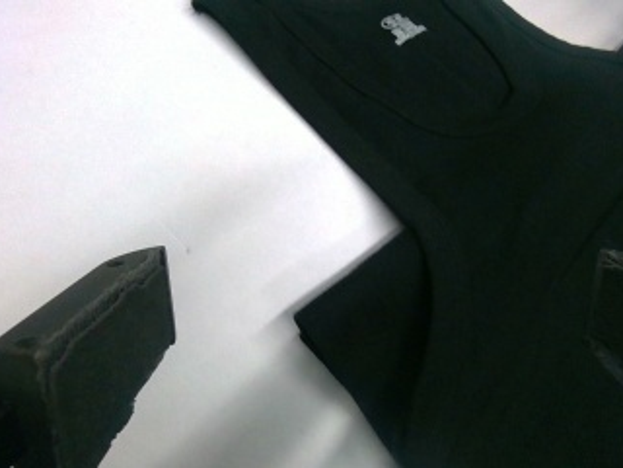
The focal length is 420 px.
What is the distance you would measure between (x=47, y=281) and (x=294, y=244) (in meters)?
0.09

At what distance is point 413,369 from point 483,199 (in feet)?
0.33

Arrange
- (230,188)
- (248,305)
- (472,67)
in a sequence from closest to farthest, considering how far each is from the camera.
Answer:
(248,305), (230,188), (472,67)

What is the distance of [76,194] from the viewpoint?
0.593ft

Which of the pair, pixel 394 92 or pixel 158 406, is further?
pixel 394 92

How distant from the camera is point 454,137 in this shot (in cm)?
23.5

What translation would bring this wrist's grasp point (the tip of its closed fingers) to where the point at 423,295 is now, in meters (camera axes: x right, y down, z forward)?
(0.031, 0.019, 0.069)

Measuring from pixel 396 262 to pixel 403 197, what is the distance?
0.04 metres

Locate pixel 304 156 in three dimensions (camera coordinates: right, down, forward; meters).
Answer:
(-0.003, -0.038, 0.211)

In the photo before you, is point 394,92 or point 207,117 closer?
point 207,117

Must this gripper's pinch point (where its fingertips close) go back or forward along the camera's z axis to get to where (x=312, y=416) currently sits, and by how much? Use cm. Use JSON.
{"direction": "forward", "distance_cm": 4.1}

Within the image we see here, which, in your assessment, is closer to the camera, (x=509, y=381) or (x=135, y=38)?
(x=509, y=381)

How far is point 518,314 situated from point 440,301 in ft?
0.13

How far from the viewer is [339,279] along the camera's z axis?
0.586 ft

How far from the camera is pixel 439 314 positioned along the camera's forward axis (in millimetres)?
179

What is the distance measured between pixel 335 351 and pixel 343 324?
0.01 metres

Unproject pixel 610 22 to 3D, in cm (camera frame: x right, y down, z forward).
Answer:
(25.8, -18.3, 34.5)

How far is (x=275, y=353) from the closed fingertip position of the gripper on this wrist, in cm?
7.0

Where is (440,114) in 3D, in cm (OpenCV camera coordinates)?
(7.6, -7.0, 24.3)

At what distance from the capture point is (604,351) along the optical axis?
81mm

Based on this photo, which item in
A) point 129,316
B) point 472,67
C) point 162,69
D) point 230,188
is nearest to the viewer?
point 129,316

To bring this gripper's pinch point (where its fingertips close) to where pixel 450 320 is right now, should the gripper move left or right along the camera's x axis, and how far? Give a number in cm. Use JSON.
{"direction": "right", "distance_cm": 4.3}

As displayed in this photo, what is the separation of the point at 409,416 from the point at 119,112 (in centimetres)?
18.5

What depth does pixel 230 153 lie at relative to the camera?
0.670ft

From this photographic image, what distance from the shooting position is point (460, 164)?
224mm

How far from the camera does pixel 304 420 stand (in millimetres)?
153

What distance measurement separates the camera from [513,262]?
20.0 centimetres
